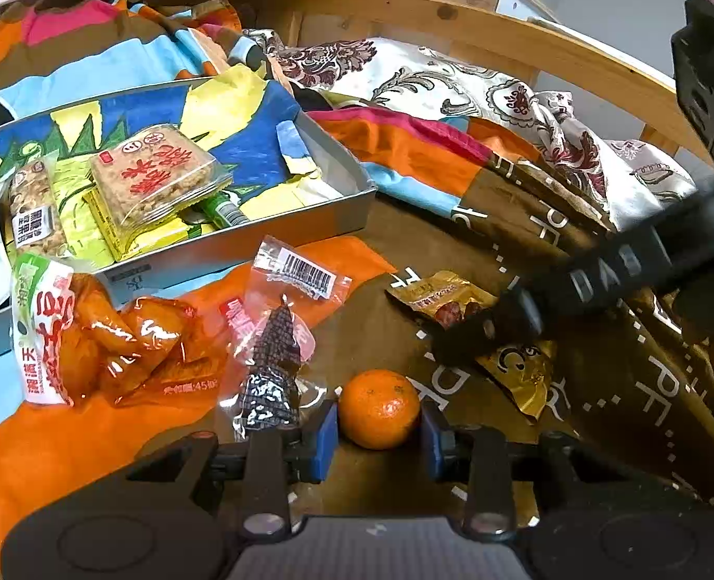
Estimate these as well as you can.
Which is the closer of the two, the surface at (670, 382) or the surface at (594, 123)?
the surface at (670, 382)
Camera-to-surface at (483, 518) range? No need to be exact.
6 centimeters
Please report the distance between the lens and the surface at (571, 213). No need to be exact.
24 centimeters
